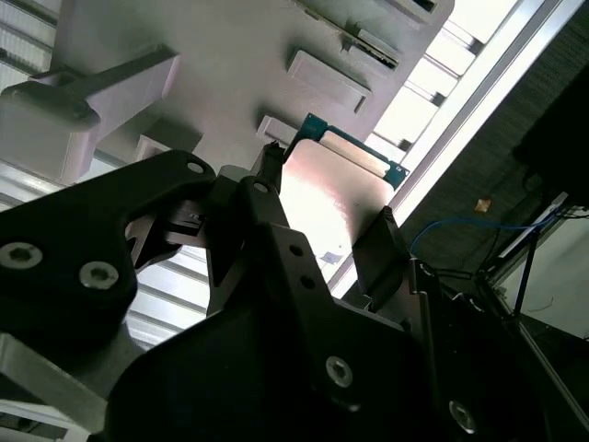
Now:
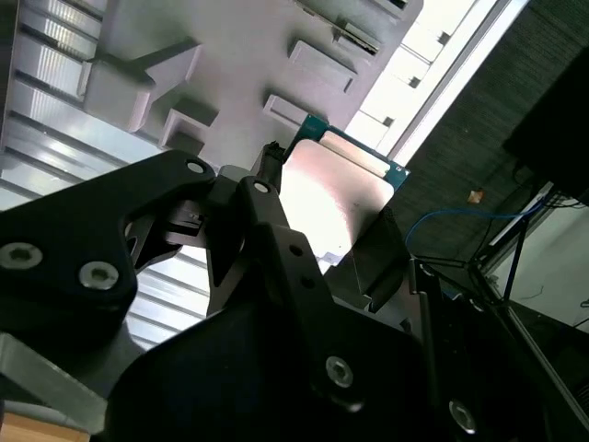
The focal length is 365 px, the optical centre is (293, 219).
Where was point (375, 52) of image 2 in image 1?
[393, 65]
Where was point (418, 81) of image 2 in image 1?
[442, 98]
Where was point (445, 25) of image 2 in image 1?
[479, 31]
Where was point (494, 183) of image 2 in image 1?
[503, 191]
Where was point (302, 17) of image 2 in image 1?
[304, 22]
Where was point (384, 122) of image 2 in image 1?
[400, 146]
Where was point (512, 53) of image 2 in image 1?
hidden
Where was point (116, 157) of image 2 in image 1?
hidden
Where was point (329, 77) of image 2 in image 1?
[336, 95]
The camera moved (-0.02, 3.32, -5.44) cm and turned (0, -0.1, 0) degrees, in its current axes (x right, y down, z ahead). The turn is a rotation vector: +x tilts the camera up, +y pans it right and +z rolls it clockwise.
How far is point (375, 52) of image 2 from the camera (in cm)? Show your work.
In image 1: (393, 65)
Lens distortion: small
Without the rotation = (393, 65) rotated by (0, 0.1, 0) degrees = (394, 65)
Disparity in x = 394 - 375 = 19 px
Pixels from centre = 394 - 293 = 101 px
Depth = (focal length × move right - pixels from centre × move ahead) / disparity = (365 × (-0.02) - 101 × (-5.44)) / 19 = (-7.3 - (-549.44)) / 19 = 542.14 / 19 = 28.5 cm
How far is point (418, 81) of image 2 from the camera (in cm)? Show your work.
In image 1: (442, 98)
Lens distortion: small
Without the rotation = (442, 98) rotated by (0, 0.1, 0) degrees = (443, 98)
Disparity in x = 443 - 418 = 25 px
Pixels from centre = 443 - 293 = 150 px
Depth = (focal length × move right - pixels from centre × move ahead) / disparity = (365 × (-0.02) - 150 × (-5.44)) / 25 = (-7.3 - (-816)) / 25 = 808.7 / 25 = 32.3 cm
